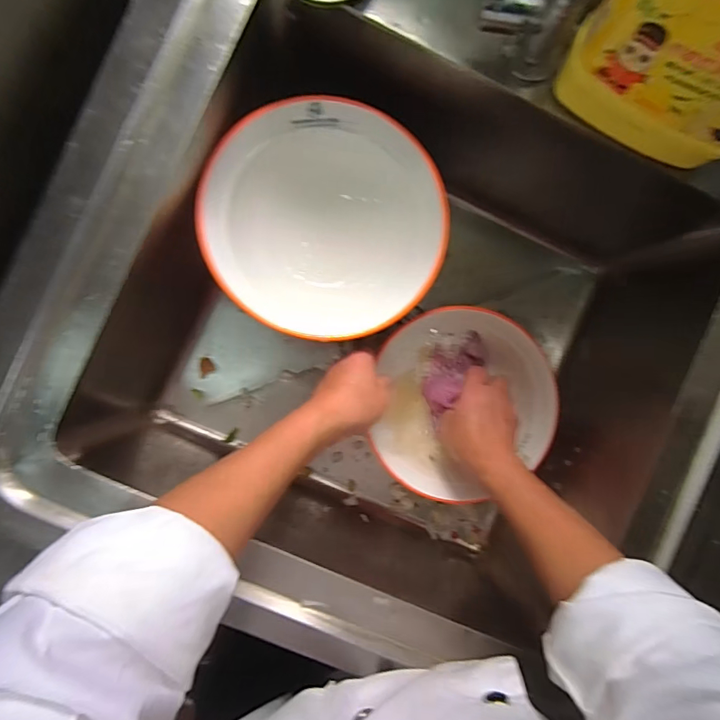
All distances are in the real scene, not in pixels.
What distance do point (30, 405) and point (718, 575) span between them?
562 mm

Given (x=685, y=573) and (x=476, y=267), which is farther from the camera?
(x=476, y=267)

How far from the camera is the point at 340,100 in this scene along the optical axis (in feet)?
1.38

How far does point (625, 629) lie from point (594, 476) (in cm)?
26.2

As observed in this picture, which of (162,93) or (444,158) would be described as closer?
(162,93)

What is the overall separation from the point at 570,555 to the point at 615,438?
8.55 inches

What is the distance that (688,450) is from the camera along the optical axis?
0.38 m

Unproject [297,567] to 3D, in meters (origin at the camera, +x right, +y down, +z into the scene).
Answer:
(-0.050, 0.164, 0.356)

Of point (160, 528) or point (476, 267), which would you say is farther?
point (476, 267)

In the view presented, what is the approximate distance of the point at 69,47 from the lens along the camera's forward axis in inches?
13.98

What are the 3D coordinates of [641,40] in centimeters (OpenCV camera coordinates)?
(17.5, -19.9, 28.0)

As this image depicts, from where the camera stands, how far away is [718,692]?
23.3 cm

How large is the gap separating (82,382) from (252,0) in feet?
1.04

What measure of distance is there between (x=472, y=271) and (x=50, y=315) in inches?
17.70

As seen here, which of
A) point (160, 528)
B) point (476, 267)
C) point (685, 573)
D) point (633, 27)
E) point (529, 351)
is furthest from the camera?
point (476, 267)

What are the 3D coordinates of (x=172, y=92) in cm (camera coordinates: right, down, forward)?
(-14.1, -20.1, 33.8)

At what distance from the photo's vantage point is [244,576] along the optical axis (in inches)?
13.31

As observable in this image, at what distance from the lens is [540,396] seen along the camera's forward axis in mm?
498

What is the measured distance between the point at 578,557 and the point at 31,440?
16.36 inches

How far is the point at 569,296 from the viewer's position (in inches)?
22.54

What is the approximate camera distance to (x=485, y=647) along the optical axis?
382mm

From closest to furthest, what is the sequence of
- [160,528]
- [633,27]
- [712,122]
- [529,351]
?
[160,528]
[633,27]
[712,122]
[529,351]

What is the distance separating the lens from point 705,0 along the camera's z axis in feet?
0.80
